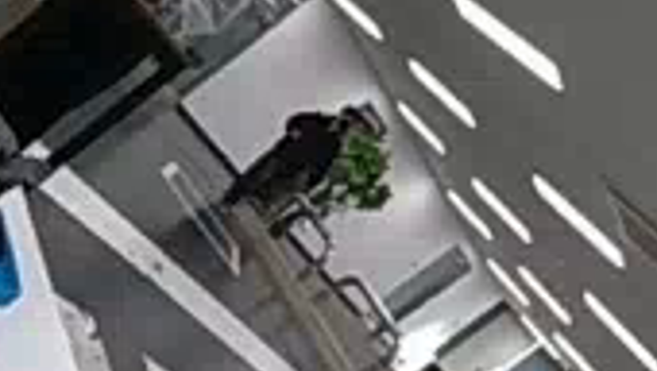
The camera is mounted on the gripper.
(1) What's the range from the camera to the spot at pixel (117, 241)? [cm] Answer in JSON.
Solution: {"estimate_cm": 430.4}
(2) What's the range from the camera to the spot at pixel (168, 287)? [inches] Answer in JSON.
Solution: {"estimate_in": 180.3}
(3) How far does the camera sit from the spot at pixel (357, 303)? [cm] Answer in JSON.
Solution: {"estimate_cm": 699.6}
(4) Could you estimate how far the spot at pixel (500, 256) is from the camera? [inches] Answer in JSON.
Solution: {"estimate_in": 275.3}
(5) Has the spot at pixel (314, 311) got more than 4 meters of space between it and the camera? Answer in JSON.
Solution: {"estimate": true}
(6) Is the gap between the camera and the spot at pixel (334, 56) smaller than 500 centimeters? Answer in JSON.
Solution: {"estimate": false}
